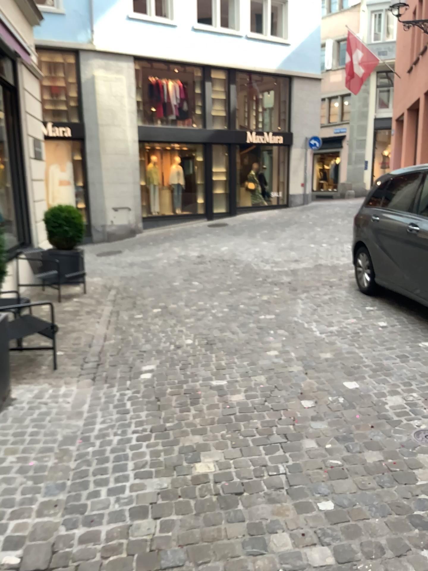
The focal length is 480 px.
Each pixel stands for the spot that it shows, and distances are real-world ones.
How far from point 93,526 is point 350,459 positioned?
1.29m

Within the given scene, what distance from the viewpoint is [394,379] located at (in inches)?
134

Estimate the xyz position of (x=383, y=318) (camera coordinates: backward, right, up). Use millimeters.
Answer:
(-4812, 1700, -396)

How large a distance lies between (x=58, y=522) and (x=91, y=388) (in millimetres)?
1538

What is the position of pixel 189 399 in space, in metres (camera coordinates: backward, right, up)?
(-3.36, -0.16, -0.83)

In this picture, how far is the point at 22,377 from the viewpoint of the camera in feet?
12.9

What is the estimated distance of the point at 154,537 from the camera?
2035 millimetres

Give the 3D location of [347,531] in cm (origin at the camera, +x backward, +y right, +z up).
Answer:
(-200, 56, -104)

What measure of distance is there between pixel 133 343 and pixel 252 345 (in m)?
1.16

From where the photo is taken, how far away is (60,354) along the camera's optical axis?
14.7 feet

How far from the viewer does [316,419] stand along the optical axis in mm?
2924

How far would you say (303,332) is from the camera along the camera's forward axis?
15.1 ft

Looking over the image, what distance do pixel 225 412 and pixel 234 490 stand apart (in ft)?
2.73

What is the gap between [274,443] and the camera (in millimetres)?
2680

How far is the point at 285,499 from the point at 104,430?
1270 mm

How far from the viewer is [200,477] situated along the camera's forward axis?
2.42 meters

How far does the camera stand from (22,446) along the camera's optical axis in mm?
2850
